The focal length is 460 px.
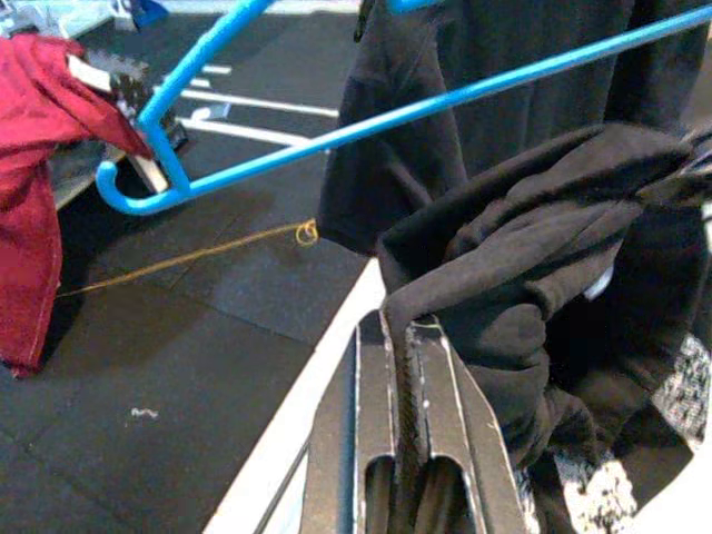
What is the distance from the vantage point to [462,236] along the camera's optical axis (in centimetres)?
14.6

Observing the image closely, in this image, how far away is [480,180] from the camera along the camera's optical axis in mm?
149

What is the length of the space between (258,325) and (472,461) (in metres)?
1.041

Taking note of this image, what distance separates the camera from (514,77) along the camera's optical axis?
22.5 cm

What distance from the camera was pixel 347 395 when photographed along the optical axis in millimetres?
74

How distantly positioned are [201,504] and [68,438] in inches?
13.37

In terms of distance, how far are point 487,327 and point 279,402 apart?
0.879m

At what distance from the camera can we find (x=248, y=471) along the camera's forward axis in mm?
861

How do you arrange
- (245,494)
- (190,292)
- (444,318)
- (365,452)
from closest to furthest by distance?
1. (365,452)
2. (444,318)
3. (245,494)
4. (190,292)

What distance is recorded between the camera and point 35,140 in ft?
3.161

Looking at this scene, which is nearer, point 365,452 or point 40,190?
point 365,452

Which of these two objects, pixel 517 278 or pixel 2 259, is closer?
pixel 517 278

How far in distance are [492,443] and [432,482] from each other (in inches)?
0.42

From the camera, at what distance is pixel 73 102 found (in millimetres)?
1028

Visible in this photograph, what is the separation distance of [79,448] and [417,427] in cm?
108.5

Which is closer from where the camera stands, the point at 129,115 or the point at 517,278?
the point at 517,278

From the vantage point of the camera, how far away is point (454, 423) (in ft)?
0.221

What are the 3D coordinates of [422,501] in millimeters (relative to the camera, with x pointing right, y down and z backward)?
(9, 33, -64)

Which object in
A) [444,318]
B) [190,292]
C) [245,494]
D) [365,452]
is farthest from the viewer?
[190,292]

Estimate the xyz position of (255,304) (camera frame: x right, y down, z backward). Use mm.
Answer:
(-253, 91, -1109)

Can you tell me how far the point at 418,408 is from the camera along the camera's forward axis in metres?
0.071

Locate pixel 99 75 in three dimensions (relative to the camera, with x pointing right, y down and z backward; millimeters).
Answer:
(-596, -443, -1031)

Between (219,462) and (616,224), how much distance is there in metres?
0.903
